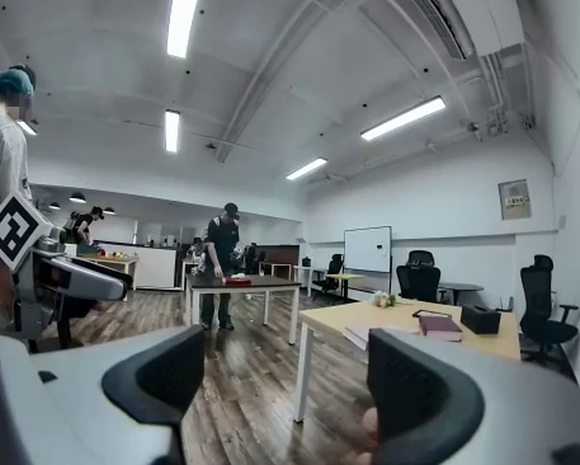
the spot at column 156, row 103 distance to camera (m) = 2.64
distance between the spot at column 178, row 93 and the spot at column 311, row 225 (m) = 4.62
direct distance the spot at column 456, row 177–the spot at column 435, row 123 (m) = 0.94
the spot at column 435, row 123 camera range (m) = 2.45
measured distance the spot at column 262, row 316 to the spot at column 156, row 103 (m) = 4.22
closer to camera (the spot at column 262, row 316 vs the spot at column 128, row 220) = spot at column 262, row 316
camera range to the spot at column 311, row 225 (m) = 5.77
